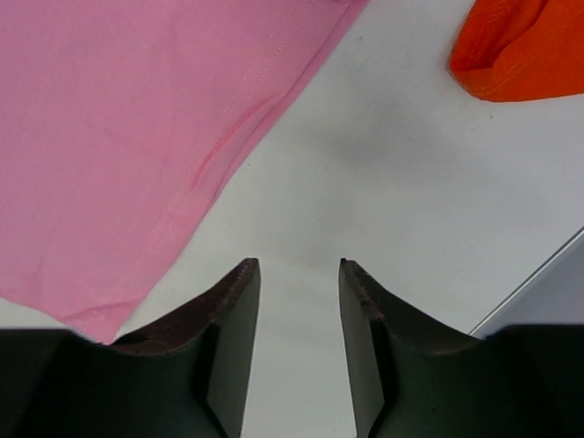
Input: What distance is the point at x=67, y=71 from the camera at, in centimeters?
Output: 17.9 centimeters
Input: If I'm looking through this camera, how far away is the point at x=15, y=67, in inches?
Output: 6.9 inches
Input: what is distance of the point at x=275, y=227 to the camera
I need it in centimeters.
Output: 24.6 centimeters
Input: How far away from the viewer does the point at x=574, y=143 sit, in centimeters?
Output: 24.2 centimeters
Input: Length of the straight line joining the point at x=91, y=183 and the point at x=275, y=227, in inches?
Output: 4.2 inches
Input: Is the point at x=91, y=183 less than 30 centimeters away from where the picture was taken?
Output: Yes
